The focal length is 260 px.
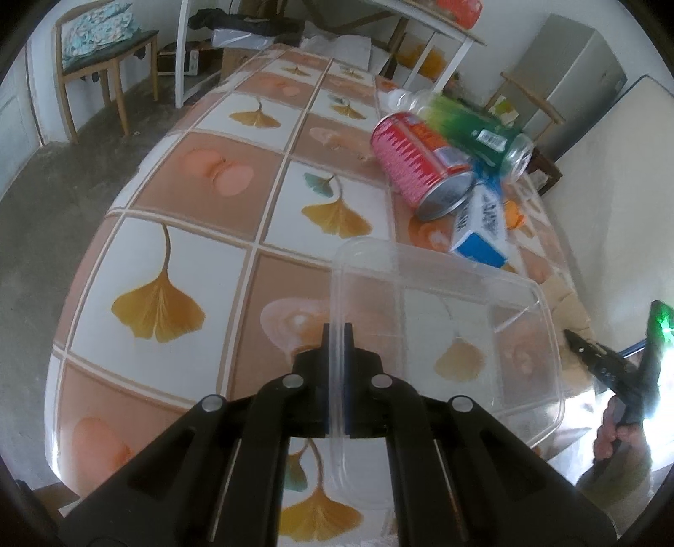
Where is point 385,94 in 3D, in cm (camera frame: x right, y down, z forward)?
(8.5, -31.6, 38.7)

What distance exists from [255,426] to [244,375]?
0.209 ft

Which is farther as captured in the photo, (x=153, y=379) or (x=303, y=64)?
(x=303, y=64)

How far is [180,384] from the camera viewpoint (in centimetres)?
9.9

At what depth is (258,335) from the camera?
0.419ft

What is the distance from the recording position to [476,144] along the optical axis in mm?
250

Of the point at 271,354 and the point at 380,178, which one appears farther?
the point at 380,178

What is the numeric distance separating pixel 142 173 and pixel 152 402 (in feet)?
0.513

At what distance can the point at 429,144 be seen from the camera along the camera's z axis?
0.600ft

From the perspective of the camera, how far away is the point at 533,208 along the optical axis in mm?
386

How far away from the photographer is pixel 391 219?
210 mm

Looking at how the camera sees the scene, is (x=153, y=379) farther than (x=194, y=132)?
No

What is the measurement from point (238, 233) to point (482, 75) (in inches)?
98.30

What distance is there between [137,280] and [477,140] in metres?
0.344

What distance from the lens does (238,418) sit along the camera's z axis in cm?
6.6

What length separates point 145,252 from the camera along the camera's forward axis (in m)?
0.119

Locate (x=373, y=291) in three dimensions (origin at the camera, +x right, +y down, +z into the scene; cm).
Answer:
(2.1, 1.4, 15.6)
